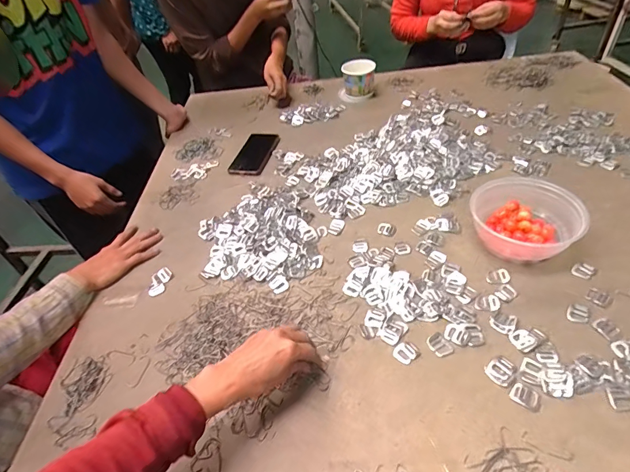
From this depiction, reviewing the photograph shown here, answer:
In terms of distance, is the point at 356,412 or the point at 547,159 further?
the point at 547,159

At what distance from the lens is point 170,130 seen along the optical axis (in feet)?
3.607

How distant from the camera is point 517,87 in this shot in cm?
108.1

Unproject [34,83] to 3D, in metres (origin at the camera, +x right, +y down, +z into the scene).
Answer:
(-0.649, -0.353, 0.885)

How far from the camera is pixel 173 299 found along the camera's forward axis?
0.633 meters

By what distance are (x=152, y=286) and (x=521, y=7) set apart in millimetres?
1400

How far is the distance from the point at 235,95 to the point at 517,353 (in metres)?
1.093

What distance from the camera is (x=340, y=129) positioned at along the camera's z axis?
3.440ft

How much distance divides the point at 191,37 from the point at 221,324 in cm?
109.0

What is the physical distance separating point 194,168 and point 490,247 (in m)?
0.686

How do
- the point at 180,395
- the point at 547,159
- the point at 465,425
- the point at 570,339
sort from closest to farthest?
the point at 180,395 → the point at 465,425 → the point at 570,339 → the point at 547,159

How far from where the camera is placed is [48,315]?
1.850 ft

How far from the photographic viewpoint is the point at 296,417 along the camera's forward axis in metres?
0.478

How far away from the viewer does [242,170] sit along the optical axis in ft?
2.956

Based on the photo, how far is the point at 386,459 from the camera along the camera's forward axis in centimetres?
43.2

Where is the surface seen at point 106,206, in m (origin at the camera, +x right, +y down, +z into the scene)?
(-0.516, -0.074, 0.946)

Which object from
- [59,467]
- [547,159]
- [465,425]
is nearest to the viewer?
[59,467]

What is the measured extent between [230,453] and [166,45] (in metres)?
2.497

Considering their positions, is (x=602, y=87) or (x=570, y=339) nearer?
(x=570, y=339)

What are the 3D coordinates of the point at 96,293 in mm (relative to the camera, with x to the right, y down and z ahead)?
(-371, 97, 647)

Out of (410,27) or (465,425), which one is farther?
(410,27)

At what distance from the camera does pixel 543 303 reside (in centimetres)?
55.7

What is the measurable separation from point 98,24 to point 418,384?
124.4cm
